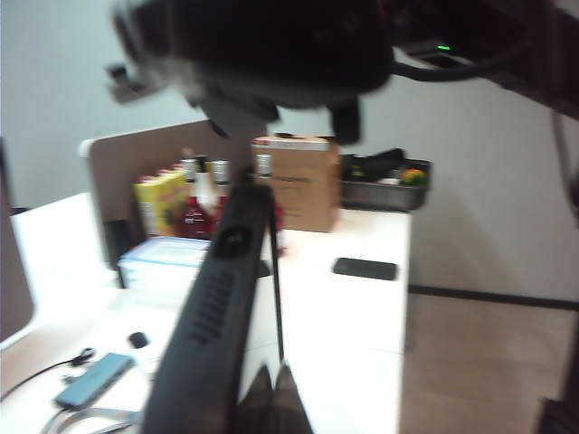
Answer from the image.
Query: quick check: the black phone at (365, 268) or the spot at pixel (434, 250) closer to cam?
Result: The black phone at (365, 268).
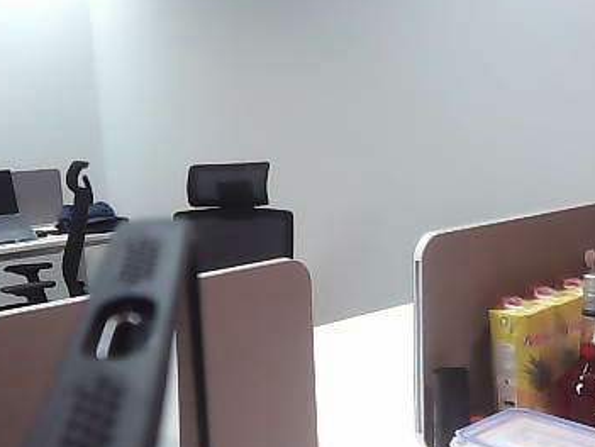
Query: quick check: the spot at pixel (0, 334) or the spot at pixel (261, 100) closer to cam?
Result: The spot at pixel (0, 334).
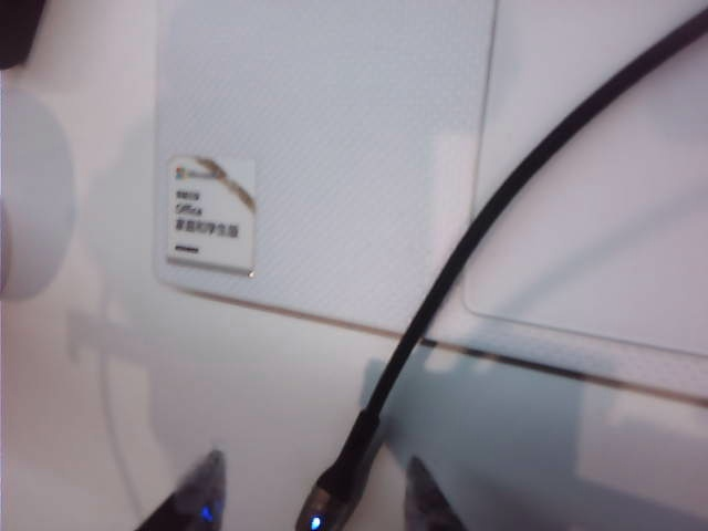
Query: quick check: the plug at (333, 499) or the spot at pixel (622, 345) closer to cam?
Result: The spot at pixel (622, 345).
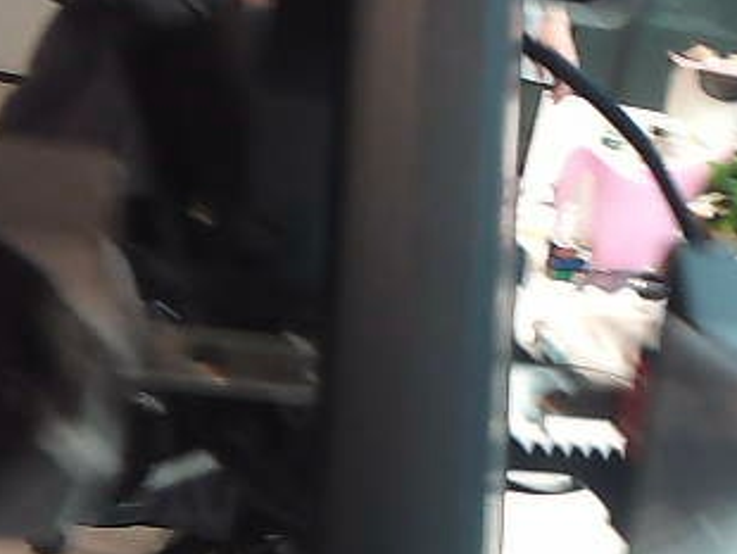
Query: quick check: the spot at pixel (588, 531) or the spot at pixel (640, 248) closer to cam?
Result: The spot at pixel (588, 531).
